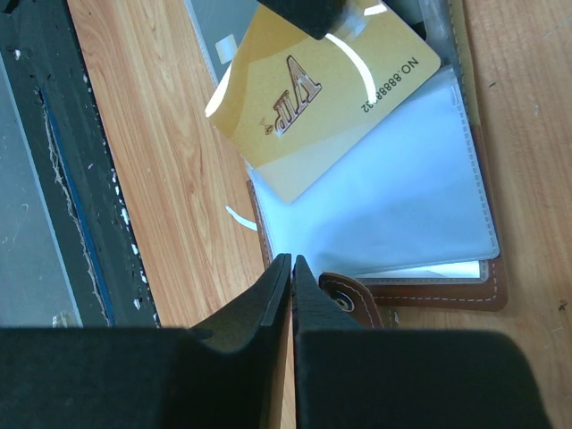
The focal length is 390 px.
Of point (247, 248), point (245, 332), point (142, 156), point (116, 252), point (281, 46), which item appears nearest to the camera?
point (245, 332)

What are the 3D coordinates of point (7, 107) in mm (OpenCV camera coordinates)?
(-249, -96, 355)

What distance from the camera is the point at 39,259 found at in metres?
0.376

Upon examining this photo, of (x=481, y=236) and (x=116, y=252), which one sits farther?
(x=116, y=252)

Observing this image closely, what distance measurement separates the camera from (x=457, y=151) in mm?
109

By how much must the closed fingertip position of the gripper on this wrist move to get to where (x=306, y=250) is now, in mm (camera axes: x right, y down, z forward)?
(7, -4, 10)

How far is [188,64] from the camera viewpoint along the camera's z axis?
19.7 centimetres

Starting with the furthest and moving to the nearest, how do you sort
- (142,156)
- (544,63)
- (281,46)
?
1. (142,156)
2. (281,46)
3. (544,63)

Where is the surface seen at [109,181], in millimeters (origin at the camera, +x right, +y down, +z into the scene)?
(-122, -23, 271)

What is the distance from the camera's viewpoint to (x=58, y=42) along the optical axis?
0.916ft

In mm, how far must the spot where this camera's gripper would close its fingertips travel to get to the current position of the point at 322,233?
17

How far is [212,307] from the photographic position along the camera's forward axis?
22.3 centimetres

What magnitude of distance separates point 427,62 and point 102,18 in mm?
216

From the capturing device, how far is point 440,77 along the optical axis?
110mm

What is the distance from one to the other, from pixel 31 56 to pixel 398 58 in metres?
0.311

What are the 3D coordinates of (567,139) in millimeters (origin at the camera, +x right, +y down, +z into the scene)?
(79, -21, 102)

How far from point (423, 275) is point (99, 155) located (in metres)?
0.236

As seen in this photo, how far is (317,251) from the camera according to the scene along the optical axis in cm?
15.5

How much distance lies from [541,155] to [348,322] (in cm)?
7.7

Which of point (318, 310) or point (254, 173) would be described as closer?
point (318, 310)

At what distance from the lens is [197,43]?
0.624ft

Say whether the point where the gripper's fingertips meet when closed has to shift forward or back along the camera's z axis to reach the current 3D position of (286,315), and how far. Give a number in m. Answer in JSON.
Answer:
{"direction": "back", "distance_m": 0.053}

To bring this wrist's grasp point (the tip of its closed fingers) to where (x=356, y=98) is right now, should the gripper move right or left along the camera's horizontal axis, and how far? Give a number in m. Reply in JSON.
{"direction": "right", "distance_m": 0.021}

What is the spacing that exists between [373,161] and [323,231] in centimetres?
3.5

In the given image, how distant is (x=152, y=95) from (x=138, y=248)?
0.342 ft

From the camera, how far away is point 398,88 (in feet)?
0.381

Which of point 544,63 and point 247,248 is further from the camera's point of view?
point 247,248
